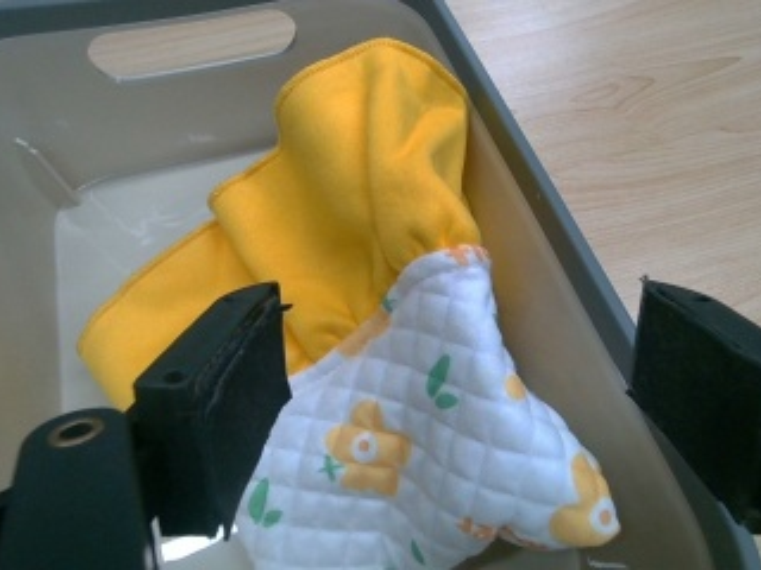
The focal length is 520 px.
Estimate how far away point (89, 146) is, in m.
0.234
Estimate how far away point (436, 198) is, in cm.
14.5
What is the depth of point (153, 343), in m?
0.186
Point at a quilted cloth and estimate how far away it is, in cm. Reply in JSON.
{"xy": [422, 461], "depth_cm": 14.9}
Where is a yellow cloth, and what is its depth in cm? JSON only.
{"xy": [348, 203], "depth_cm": 16.0}
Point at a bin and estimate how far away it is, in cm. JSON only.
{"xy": [67, 160], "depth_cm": 23.3}
